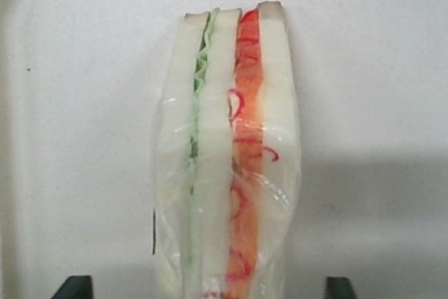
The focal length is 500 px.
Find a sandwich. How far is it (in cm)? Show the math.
Position in the image: (227, 205)
Edge pixels: (154, 196), (297, 196)
Size in the image = 297 - 154 = 143 px
Real size ≈ 4.9 cm
Distance = focal length * real size / size in the image = 500 * 4.9 / 143 = 17.1 cm
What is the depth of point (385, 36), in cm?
24.0
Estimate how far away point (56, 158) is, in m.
0.248
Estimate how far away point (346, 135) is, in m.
0.244
